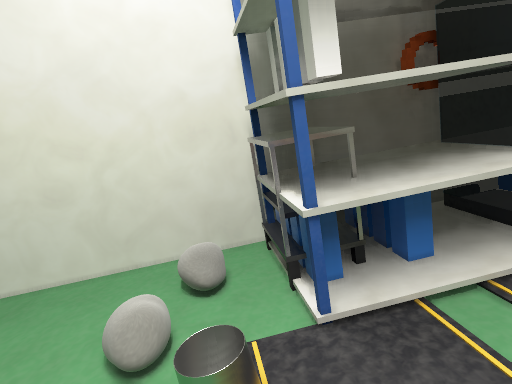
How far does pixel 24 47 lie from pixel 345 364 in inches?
104.43

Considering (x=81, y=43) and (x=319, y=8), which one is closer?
(x=319, y=8)

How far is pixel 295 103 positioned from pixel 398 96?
1782 millimetres

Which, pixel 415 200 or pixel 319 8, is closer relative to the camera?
pixel 319 8

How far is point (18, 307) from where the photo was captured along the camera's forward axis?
7.536 feet

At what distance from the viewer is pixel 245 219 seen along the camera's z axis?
2.709m

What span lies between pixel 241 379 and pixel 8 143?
7.411 feet

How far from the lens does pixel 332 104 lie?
265.7cm

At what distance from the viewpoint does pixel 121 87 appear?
2370 mm

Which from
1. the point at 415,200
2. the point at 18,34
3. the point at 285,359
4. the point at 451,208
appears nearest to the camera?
the point at 285,359

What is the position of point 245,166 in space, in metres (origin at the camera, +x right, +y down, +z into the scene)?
(-0.082, -0.200, 2.629)

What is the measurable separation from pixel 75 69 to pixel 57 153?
597 mm

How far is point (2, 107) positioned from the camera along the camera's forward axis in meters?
2.266

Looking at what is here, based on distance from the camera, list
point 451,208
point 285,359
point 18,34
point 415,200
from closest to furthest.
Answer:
point 285,359 → point 415,200 → point 18,34 → point 451,208

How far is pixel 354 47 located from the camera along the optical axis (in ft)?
8.542

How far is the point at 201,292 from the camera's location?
2080 mm

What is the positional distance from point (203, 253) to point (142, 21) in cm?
164.4

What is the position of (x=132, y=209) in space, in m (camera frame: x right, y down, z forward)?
(-0.935, 0.133, 2.540)

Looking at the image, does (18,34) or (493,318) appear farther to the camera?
(18,34)

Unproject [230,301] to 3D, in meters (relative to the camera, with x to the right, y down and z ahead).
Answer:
(-0.146, 0.627, 1.919)

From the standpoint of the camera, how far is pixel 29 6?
7.172 feet

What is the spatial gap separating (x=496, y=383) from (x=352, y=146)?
1168mm

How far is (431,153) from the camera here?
219.1 centimetres
